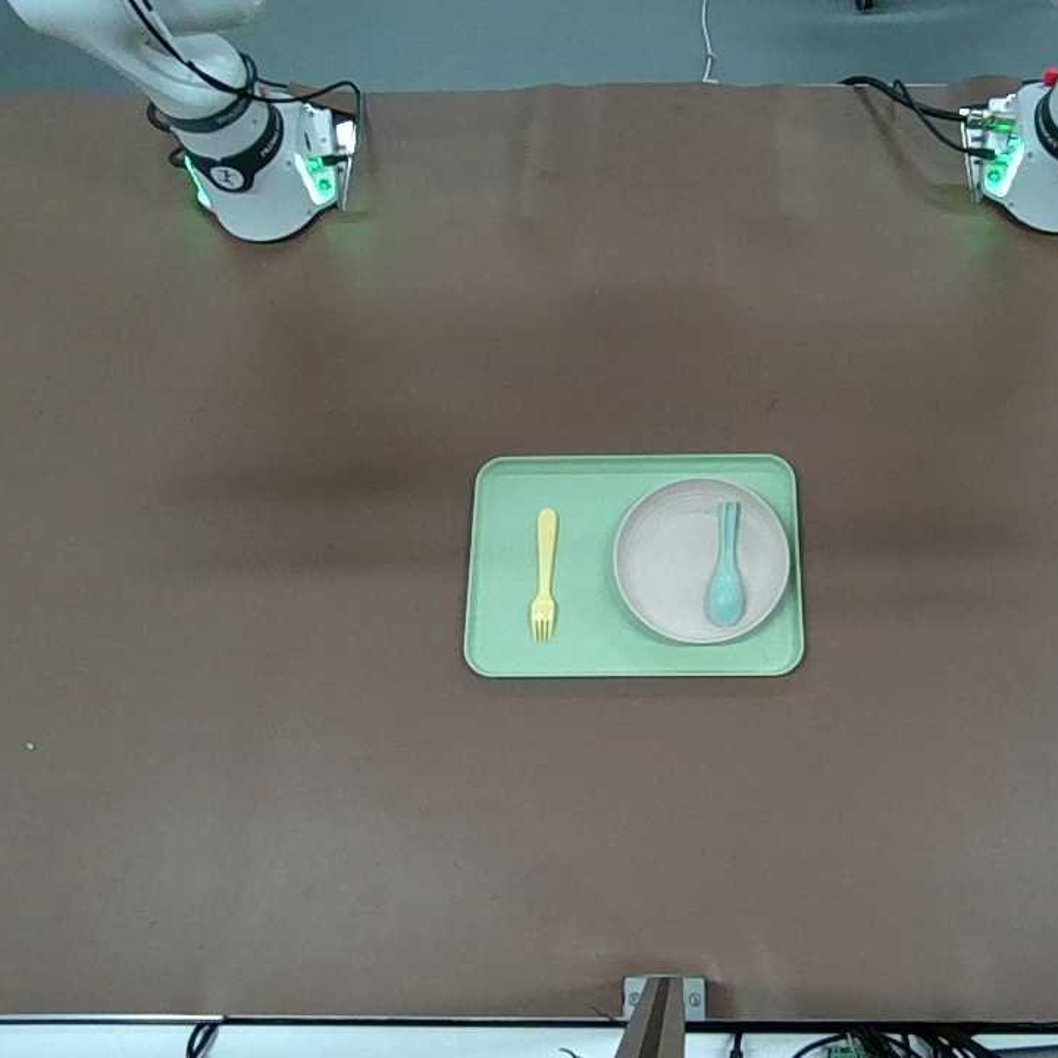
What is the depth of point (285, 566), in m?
1.143
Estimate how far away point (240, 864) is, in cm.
102.1
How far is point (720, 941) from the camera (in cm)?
97.9
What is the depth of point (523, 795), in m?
1.044
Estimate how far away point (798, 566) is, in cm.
111.2
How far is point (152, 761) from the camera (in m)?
1.062
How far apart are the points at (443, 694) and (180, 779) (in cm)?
29.4
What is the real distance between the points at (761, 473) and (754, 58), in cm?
173.5
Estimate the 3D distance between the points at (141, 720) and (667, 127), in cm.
100.7
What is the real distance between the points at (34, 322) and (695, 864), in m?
1.088
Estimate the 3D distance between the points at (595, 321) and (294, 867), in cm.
73.1
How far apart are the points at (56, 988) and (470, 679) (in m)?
0.508
